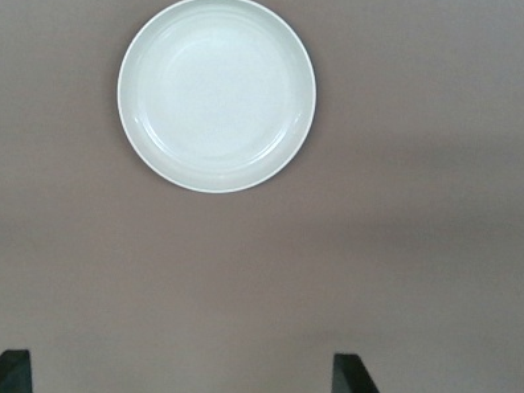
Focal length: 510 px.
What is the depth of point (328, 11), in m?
0.511
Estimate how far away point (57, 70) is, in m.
0.530
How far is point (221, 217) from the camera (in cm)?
57.5
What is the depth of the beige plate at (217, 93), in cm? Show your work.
Physical size ≈ 19.9 cm
Opposite edges: (117, 93), (315, 93)
Size in pixels = 315 - 117 = 198 px
Depth = focal length × physical size / size in pixels = 510 × 19.9 / 198 = 51.3 cm
